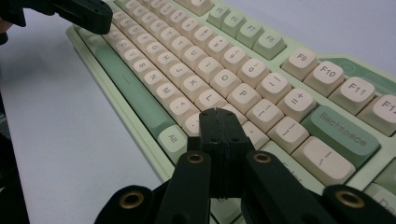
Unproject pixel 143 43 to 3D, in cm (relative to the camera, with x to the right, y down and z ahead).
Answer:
(-5.0, -6.3, 18.6)

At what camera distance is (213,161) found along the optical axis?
7.3 centimetres

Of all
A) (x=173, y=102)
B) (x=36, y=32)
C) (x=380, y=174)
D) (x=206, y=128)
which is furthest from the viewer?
(x=36, y=32)

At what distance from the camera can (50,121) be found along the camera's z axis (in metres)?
0.195

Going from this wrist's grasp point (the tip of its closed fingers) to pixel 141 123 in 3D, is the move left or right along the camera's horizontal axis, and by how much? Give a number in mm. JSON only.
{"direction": "left", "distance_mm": 50}

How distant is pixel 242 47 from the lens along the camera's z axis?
164mm

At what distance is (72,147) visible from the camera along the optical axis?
6.93 inches

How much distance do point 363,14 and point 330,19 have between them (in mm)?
30

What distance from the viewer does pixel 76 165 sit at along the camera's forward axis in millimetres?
166

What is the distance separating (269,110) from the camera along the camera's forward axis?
12.9 centimetres

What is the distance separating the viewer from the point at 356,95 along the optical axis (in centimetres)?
11.8

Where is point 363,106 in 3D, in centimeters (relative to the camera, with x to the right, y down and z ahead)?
(9.7, -0.3, 11.9)

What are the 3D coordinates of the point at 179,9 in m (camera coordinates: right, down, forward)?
(-0.017, -0.099, 0.196)

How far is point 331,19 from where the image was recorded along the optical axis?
0.206m

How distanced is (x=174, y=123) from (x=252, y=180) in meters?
0.088

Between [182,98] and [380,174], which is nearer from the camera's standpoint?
[380,174]

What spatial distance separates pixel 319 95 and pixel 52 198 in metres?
0.207

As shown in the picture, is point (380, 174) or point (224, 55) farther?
point (224, 55)

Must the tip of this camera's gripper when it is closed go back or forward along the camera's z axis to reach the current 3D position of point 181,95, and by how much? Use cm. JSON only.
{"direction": "forward", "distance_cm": 4.0}

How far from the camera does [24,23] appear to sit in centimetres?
17.7

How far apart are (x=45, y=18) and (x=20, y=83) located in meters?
0.132

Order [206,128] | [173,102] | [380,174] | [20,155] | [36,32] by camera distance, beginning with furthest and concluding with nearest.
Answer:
[36,32] > [20,155] > [173,102] > [380,174] > [206,128]

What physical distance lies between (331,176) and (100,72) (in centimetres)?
19.2

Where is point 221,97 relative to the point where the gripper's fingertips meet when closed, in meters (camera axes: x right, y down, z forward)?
(0.008, -0.017, 0.031)

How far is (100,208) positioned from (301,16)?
25.9 cm

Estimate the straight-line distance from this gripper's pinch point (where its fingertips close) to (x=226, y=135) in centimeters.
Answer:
3.7

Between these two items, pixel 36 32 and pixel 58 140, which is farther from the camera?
pixel 36 32
